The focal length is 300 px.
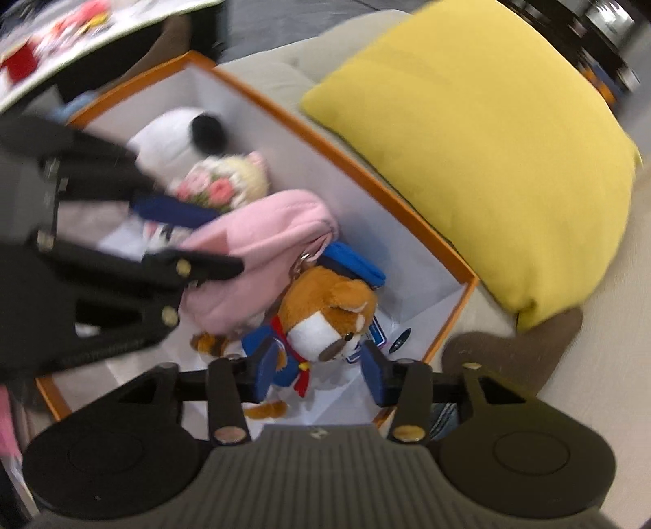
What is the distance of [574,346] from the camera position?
0.255 m

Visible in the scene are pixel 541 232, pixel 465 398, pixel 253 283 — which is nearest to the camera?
pixel 465 398

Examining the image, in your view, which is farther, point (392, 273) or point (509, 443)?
point (392, 273)

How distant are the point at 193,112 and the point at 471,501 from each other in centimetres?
27.5

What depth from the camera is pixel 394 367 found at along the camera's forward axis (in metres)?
0.095

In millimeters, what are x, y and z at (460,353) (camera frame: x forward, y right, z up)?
(262, 130, -75)

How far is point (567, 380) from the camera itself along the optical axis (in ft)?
0.739

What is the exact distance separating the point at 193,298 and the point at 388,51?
0.311 m

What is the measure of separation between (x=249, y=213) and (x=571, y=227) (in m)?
0.306

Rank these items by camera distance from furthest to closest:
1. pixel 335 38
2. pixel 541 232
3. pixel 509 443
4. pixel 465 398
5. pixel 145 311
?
pixel 335 38, pixel 541 232, pixel 145 311, pixel 465 398, pixel 509 443

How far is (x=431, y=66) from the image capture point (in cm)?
25.3

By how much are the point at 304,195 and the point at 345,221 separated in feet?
0.112

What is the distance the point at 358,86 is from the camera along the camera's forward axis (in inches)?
10.41

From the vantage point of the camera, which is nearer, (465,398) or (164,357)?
(465,398)

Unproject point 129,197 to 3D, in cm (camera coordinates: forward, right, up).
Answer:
(13.8, -10.6, 4.2)

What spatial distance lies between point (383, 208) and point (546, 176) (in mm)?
201

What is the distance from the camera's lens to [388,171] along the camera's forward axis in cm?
30.5

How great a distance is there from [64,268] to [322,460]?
107 millimetres

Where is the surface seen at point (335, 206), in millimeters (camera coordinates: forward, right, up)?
(209, 8, 47)

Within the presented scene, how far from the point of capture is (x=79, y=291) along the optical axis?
0.273 ft

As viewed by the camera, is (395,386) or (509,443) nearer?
(509,443)

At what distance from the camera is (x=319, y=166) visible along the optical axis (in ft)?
0.640

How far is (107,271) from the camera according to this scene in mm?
95
